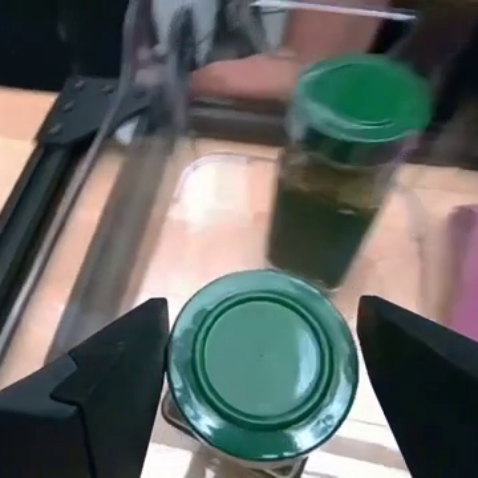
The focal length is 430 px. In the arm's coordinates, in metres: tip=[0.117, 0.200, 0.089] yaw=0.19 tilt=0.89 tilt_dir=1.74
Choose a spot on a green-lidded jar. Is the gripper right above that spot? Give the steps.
Green-lidded jar: at (263, 361)
Going straight down, the gripper lands at: (257, 318)
Error right in the picture ≈ -0.001 m
Error up in the picture ≈ -0.014 m
Picture right, in the arm's axes = (cos(yaw), sin(yaw)) = (cos(0.19), sin(0.19)) = (0.982, 0.189)
Picture up, in the arm's axes = (-sin(yaw), cos(yaw)) = (-0.189, 0.982)
Move = error right × picture right + error up × picture up = -0.001 × (0.982, 0.189) + (-0.014) × (-0.189, 0.982) = (0.002, -0.014) m
Target = tip + move = (0.117, 0.200) + (0.002, -0.014) = (0.119, 0.186) m
Length of the move = √(0.002² + (-0.014)²) = 0.014 m
Lined up (within 0.02 m)? 0.014 < 0.02, so yes
